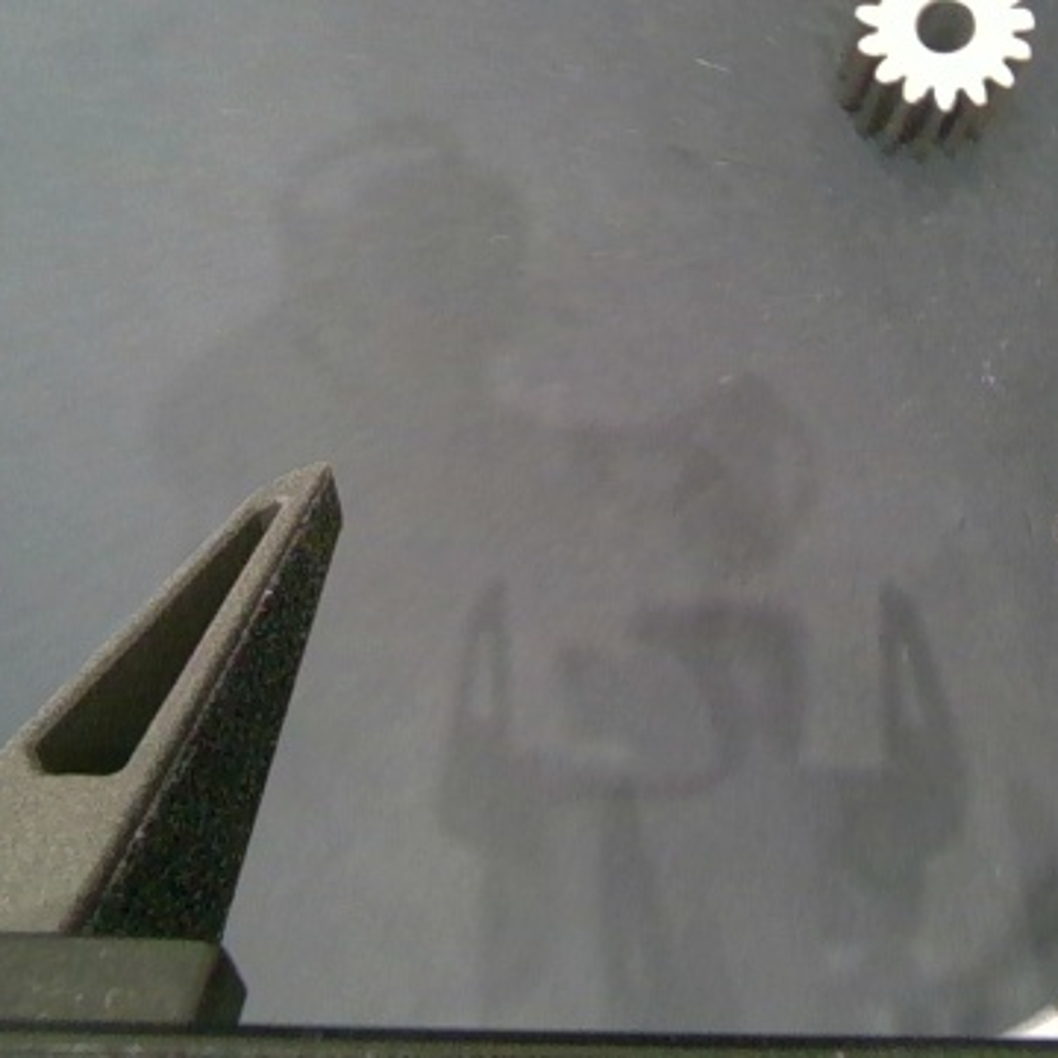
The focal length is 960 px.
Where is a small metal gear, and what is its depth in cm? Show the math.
Location: (944, 45)
Edges: (841, 74), (1012, 74)
Size in pixels = 1012 − 841 = 171 px
True size ≈ 4.1 cm
Distance = focal length × true size / size in pixels = 960 × 4.1 / 171 = 23.0 cm
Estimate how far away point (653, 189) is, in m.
0.26
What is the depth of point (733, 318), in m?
0.25
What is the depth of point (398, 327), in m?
0.25
